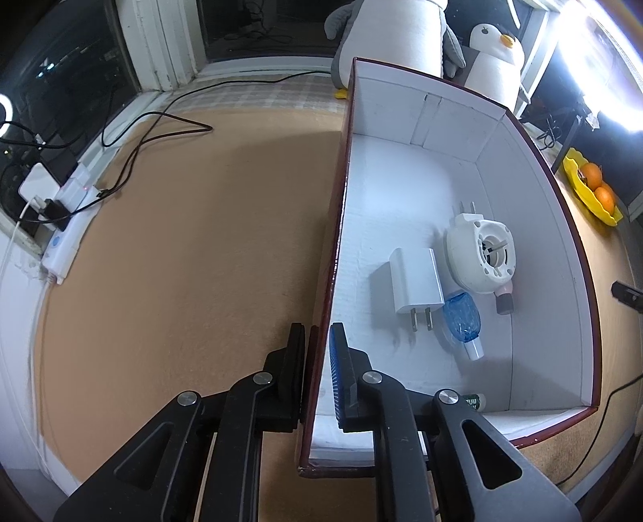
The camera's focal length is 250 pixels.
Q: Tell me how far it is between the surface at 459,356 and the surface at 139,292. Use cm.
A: approx. 28.2 centimeters
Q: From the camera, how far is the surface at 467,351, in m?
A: approx. 0.169 meters
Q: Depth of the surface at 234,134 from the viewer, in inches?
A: approx. 10.7 inches
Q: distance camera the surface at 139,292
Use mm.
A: approx. 182 millimeters
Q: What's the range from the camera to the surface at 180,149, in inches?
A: approx. 10.2 inches
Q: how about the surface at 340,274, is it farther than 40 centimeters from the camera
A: no
